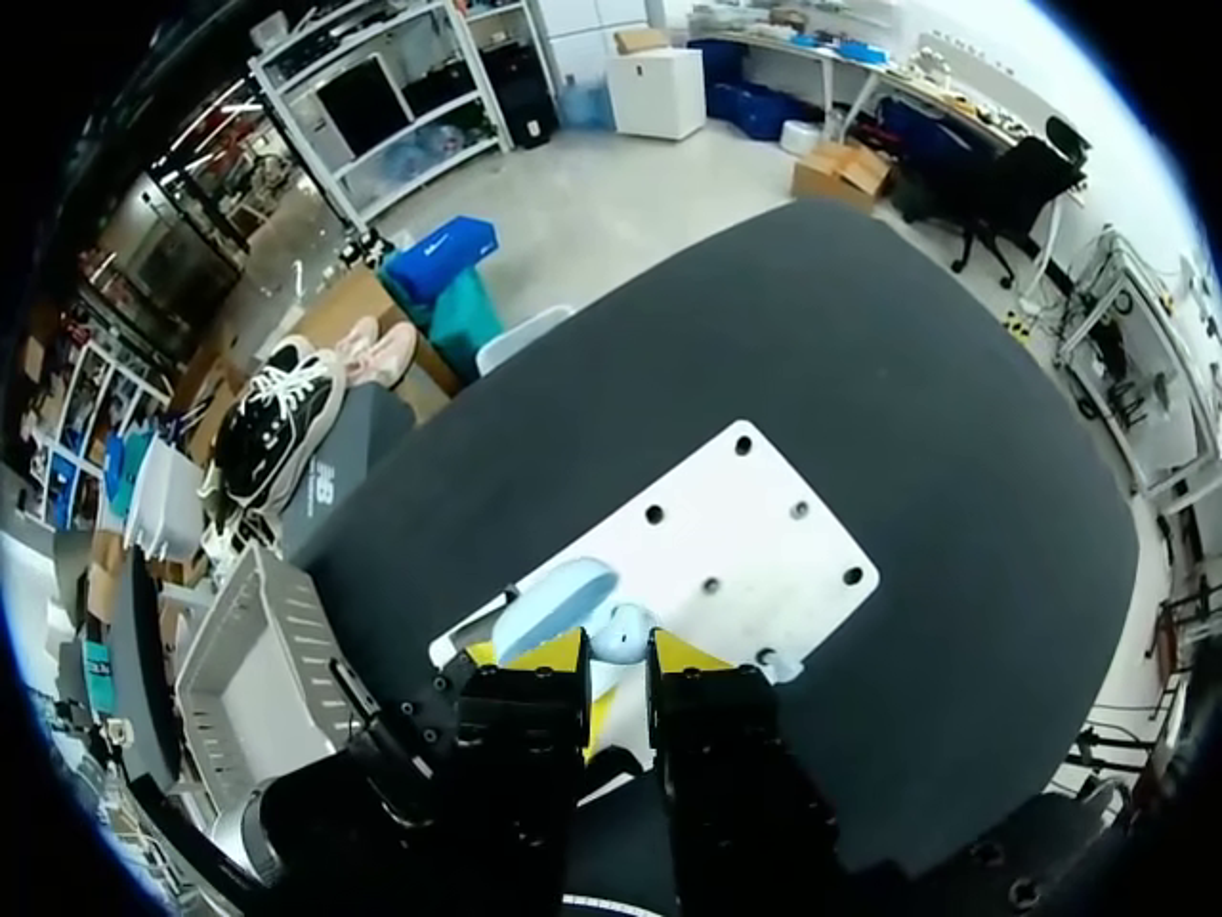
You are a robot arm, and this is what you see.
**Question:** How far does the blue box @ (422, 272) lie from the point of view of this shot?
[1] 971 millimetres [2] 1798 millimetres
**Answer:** [1] 971 millimetres

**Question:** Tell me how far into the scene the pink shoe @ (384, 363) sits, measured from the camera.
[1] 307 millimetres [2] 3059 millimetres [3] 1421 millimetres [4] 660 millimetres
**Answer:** [4] 660 millimetres

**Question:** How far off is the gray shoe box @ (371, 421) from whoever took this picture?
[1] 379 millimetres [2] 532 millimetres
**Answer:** [2] 532 millimetres

